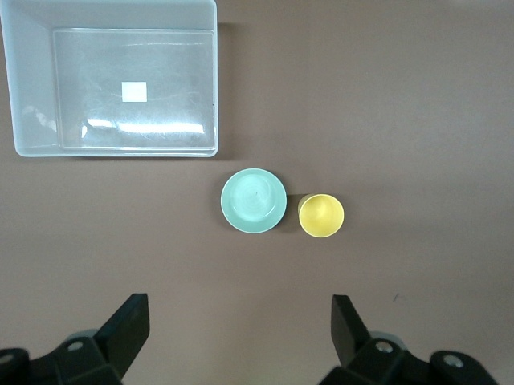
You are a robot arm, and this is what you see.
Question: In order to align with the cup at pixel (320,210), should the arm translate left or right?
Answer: right

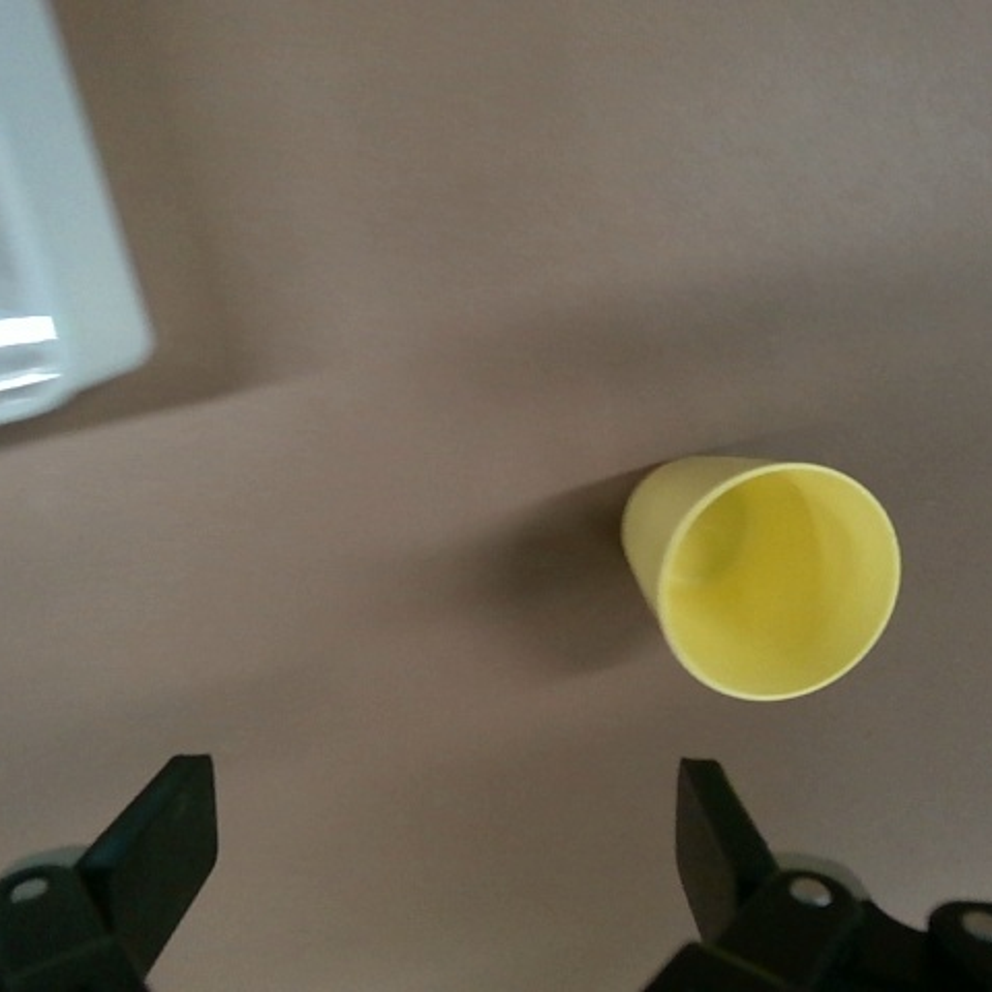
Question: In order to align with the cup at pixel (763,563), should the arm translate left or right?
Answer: right

